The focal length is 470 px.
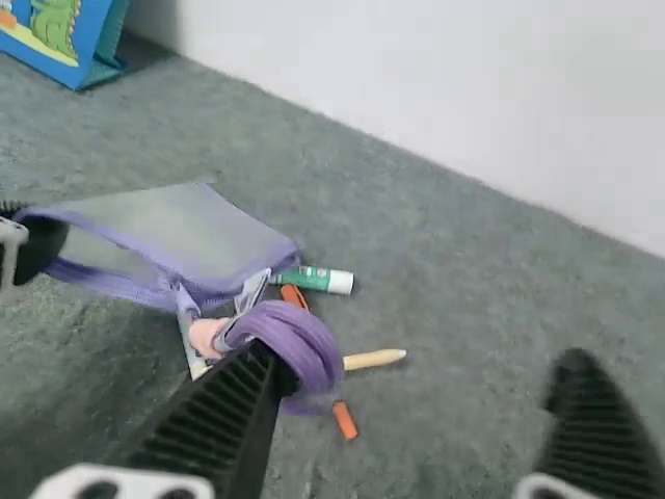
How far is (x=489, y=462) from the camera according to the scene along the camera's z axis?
0.35 metres

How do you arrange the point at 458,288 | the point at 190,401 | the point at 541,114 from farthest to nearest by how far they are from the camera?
1. the point at 541,114
2. the point at 458,288
3. the point at 190,401

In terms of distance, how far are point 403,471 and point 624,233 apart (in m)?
0.40

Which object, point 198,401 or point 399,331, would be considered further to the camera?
point 399,331

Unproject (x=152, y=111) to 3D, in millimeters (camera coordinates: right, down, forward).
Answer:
(-224, -163, 554)

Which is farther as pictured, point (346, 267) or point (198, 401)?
point (346, 267)

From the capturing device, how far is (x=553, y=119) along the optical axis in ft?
1.65

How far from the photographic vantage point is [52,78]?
0.55m

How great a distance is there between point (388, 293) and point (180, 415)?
1.178 ft

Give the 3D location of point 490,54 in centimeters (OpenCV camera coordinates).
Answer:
(15.4, -20.3, 48.8)

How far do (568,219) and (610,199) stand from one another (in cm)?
4.8

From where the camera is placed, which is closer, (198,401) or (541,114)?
(198,401)

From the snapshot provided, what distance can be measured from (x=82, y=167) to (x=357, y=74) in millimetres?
319

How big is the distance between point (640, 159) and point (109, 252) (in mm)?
532

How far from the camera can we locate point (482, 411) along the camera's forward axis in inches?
14.86

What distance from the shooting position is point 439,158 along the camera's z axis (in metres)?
0.59

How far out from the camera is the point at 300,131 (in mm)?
581

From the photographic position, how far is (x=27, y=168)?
461 millimetres

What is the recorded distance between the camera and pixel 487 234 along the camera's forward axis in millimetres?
517

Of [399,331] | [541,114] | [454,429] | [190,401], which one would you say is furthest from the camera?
[541,114]

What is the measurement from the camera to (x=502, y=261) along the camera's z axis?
49.3cm

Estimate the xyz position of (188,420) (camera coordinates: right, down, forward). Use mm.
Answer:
(-29, 32, 87)

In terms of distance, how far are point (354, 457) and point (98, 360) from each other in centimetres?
20.2
